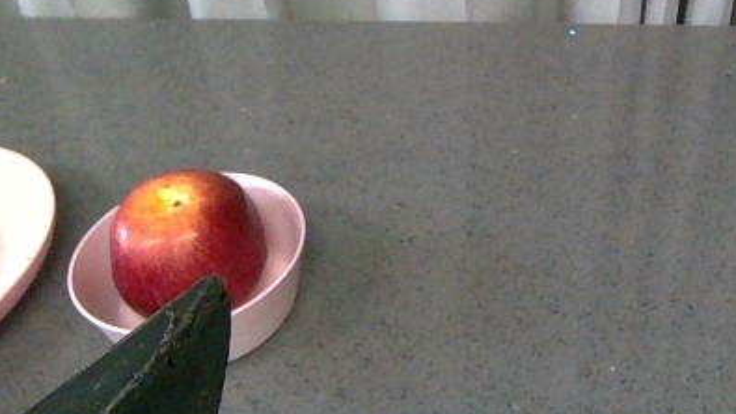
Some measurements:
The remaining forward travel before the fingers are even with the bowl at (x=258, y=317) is 7.4 inches.
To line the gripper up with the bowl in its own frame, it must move 7.4 inches down.
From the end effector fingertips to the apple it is 11.5 inches.
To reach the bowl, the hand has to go left.
